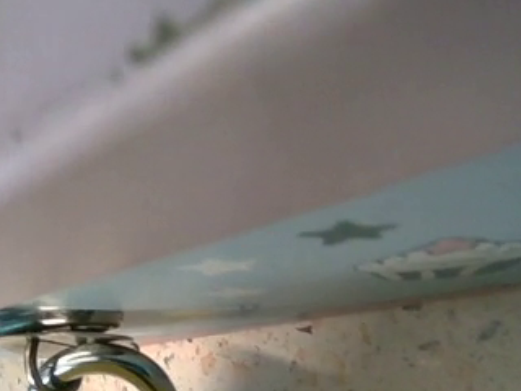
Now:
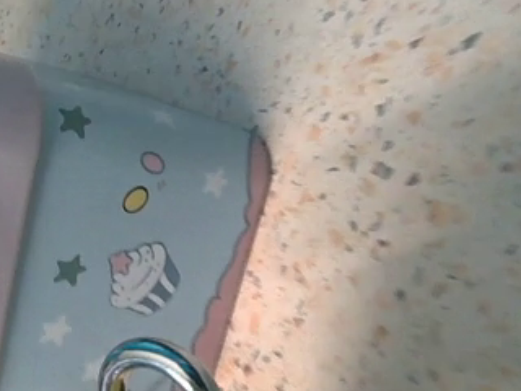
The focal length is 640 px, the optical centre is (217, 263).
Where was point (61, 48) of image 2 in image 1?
out of view
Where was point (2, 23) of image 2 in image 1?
out of view
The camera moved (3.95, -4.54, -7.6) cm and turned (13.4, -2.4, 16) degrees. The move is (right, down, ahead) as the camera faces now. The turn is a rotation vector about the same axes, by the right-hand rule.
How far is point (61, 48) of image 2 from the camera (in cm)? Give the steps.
Match in image 1: out of view, so can't triangulate
Depth: about 25.4 cm
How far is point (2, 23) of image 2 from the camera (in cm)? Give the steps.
Match in image 1: out of view, so can't triangulate
Depth: about 30.9 cm
